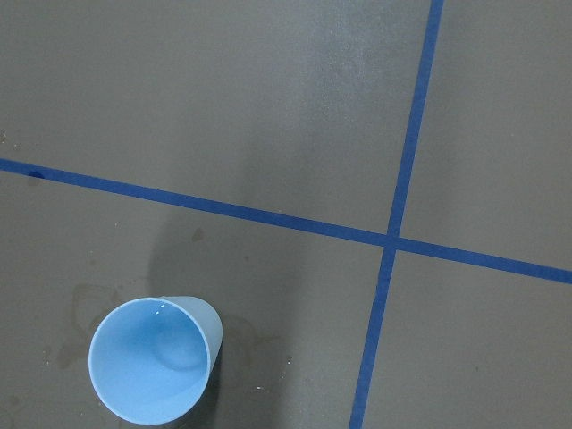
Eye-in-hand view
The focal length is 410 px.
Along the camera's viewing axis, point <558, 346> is 31.6 centimeters out.
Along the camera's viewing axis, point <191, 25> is 35.0 centimeters out.
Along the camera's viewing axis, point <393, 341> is 32.4 centimeters out.
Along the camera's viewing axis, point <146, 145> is 34.6 centimeters out.
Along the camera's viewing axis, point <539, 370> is 31.6 centimeters out.
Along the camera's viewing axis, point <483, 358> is 31.9 centimeters out.
